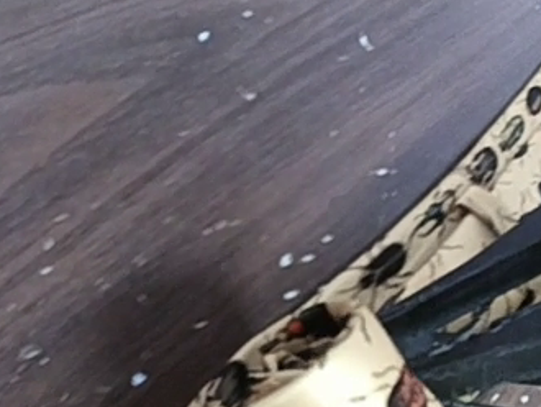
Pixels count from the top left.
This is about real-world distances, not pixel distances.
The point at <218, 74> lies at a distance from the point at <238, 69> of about 0.3 inches.
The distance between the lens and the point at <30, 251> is 5.1 inches.
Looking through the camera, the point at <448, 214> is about 7.3 inches away.
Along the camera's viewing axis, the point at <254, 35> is 7.3 inches out.
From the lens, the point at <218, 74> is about 6.8 inches away.
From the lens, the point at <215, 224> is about 6.1 inches away.
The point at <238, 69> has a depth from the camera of 7.0 inches.
